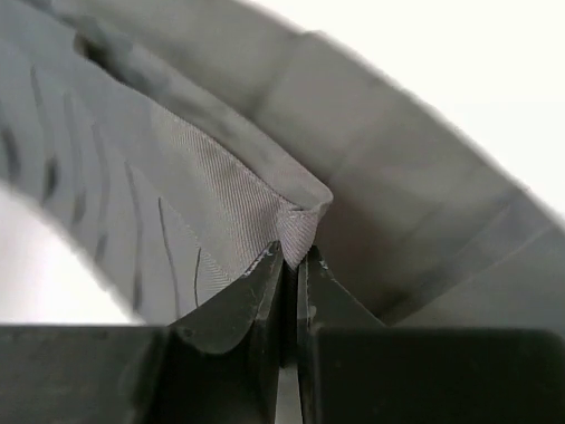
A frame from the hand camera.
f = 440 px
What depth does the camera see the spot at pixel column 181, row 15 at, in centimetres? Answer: It's 28.1 centimetres away.
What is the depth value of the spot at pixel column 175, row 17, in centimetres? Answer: The spot at pixel column 175, row 17 sits about 28.1 centimetres away.
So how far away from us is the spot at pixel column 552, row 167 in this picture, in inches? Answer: I'd estimate 7.1 inches.
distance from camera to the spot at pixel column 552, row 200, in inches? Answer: Close to 7.1 inches.
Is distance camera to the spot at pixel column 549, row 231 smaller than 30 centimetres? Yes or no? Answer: Yes.
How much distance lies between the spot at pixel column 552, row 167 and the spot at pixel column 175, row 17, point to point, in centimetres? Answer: I get 23.5 centimetres.
